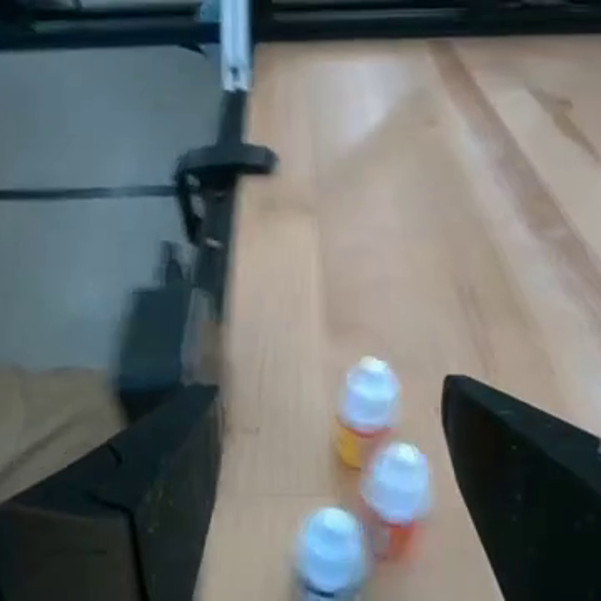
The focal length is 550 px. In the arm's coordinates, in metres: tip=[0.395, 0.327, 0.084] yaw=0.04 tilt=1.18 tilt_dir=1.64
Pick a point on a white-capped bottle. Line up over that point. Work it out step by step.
White-capped bottle: at (368, 416)
Where the gripper would land: (339, 497)
Error right in the image ≈ 0.011 m
Error up in the image ≈ 0.035 m
Image right, in the arm's axes = (cos(yaw), sin(yaw)) = (cos(0.04), sin(0.04)) = (0.999, 0.040)
Image up, in the arm's axes = (-sin(yaw), cos(yaw)) = (-0.040, 0.999)
Move = error right × image right + error up × image up = 0.011 × (0.999, 0.040) + 0.035 × (-0.040, 0.999) = (0.010, 0.035) m
Goal = tip + move = (0.395, 0.327) + (0.010, 0.035) = (0.405, 0.362) m
Distance to move = √(0.010² + 0.035²) = 0.036 m
Lined up before the move (within 0.02 m)? 0.036 ≥ 0.02, so no
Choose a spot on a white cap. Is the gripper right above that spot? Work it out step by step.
White cap: at (398, 491)
Where the gripper would land: (339, 497)
Error right in the image ≈ 0.016 m
Error up in the image ≈ 0.005 m
Image right, in the arm's axes = (cos(yaw), sin(yaw)) = (cos(0.04), sin(0.04)) = (0.999, 0.040)
Image up, in the arm's axes = (-sin(yaw), cos(yaw)) = (-0.040, 0.999)
Move = error right × image right + error up × image up = 0.016 × (0.999, 0.040) + 0.005 × (-0.040, 0.999) = (0.016, 0.006) m
Goal = tip + move = (0.395, 0.327) + (0.016, 0.006) = (0.411, 0.333) m
Distance to move = √(0.016² + 0.006²) = 0.017 m
Lined up (within 0.02 m)? 0.017 < 0.02, so yes
